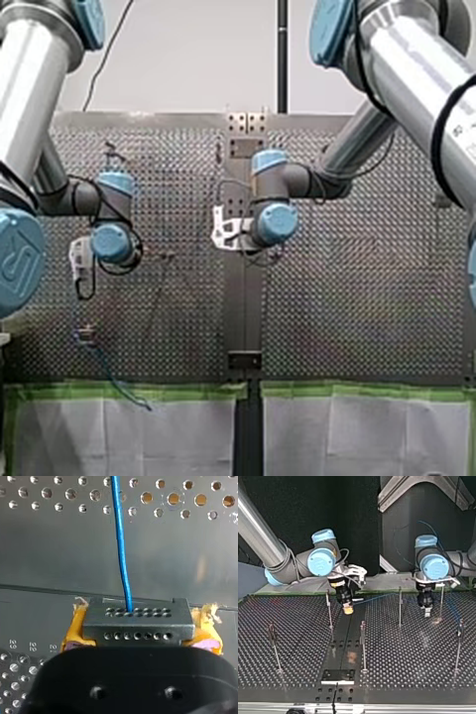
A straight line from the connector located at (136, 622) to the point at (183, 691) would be 2 inches long.
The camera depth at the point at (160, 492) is 9 inches.
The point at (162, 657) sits 3 inches from the camera.
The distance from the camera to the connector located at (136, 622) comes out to 4 inches.
